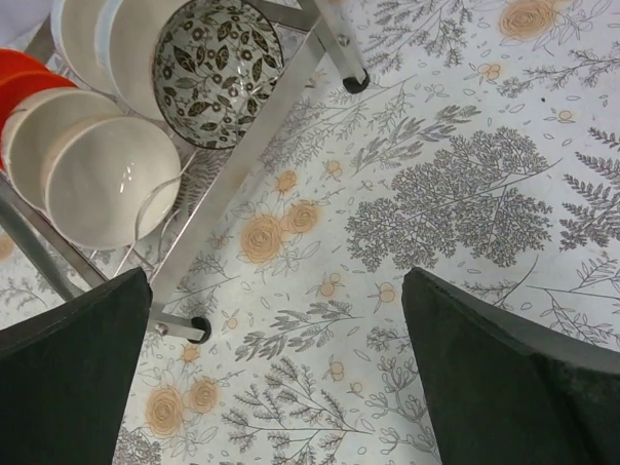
**Measure the width of the white bowl at (x=111, y=161) from the image.**
approximately 11 centimeters

**So how far away from us is the orange bowl at (x=8, y=92) in this picture?**
approximately 41 centimeters

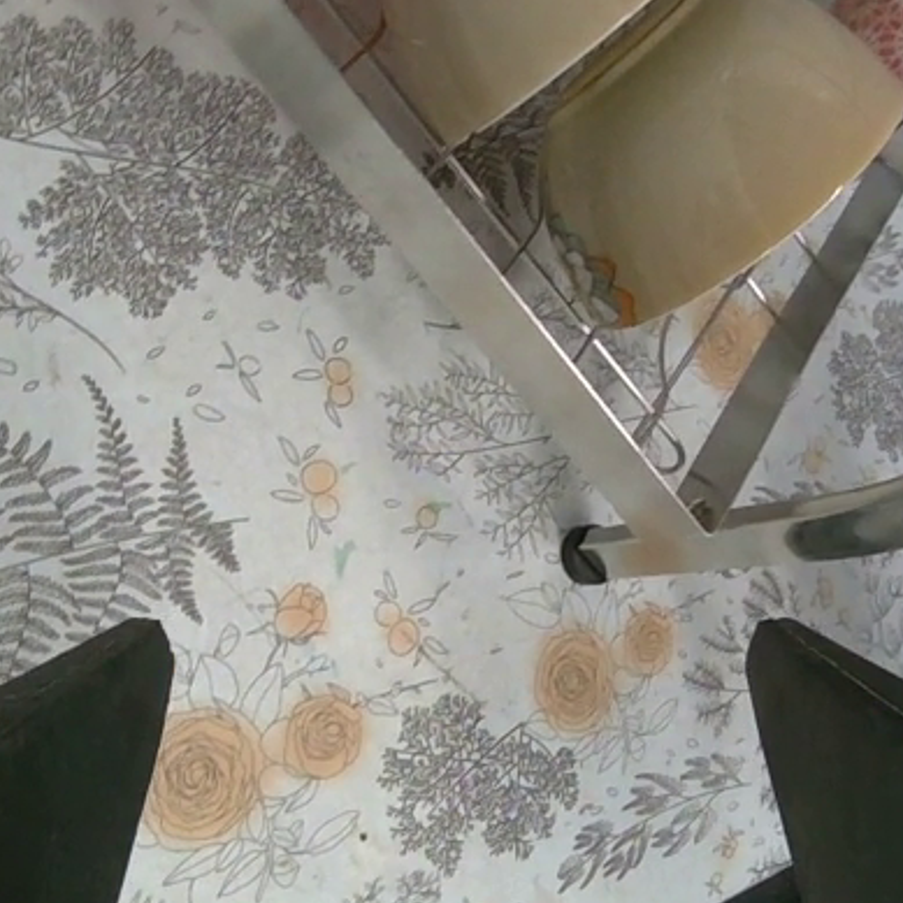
**Measure the width of the beige bowl at (x=723, y=121) from the image.**
approximately 7 centimeters

**So how far away from us is the beige bowl at (x=723, y=121) in this picture?**
approximately 27 centimeters

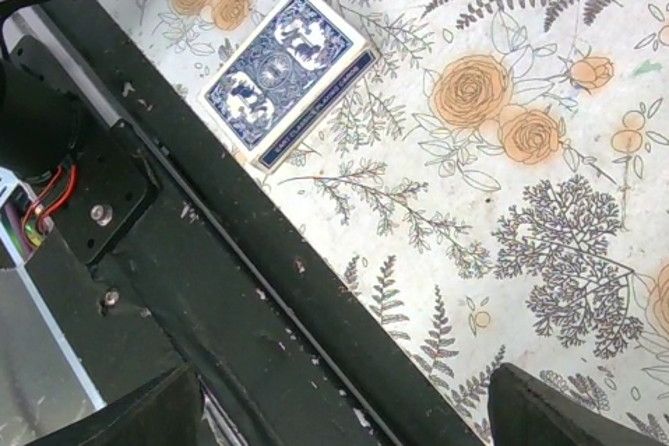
**Measure the width of the blue card deck from the image.**
approximately 9 centimeters

**So how far away from us is the blue card deck in this picture?**
approximately 33 centimeters

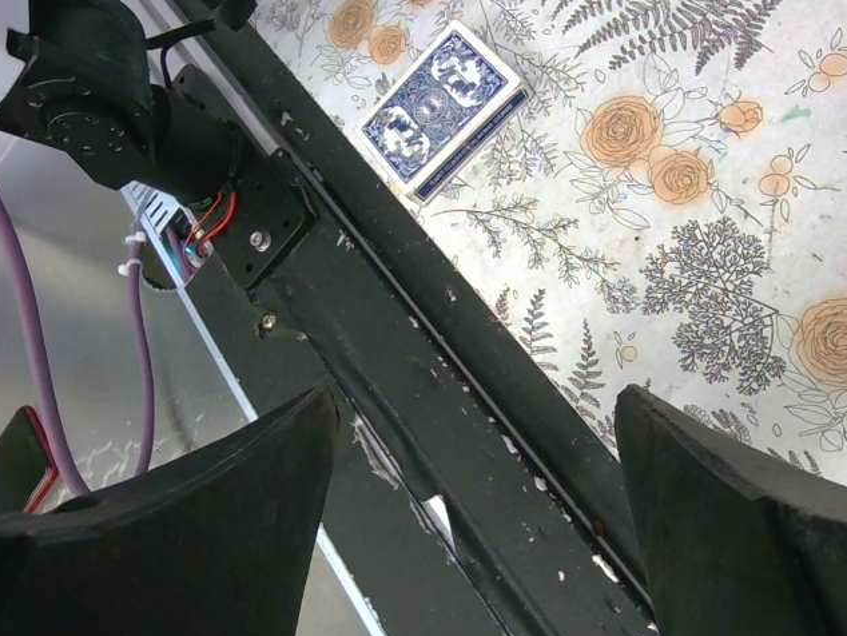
**So how far away from us is the blue card deck in this picture?**
approximately 33 centimeters

